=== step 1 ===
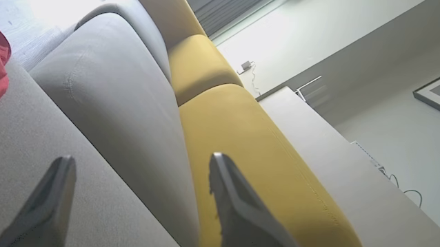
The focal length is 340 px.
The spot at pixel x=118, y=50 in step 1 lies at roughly 1.0 meters from the camera.
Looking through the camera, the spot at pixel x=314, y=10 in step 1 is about 2.5 meters away.
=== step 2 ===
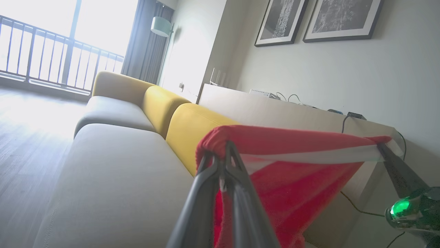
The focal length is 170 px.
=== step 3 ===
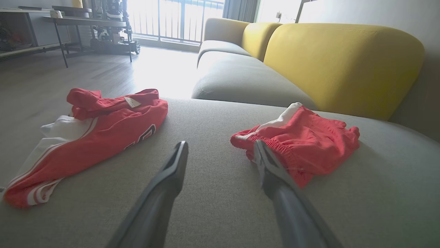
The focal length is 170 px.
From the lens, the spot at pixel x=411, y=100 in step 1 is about 1.8 meters away.
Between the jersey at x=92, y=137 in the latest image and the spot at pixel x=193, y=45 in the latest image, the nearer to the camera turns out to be the jersey at x=92, y=137 in the latest image.
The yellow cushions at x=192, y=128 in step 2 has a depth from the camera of 1.1 meters.
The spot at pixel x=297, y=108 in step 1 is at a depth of 1.8 meters.
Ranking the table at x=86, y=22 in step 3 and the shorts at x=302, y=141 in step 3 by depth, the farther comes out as the table.
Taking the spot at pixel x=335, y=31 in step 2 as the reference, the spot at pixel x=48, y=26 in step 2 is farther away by 1.1 meters.
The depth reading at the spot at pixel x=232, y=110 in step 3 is 0.4 meters.
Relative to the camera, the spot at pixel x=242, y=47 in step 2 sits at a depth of 1.8 meters.
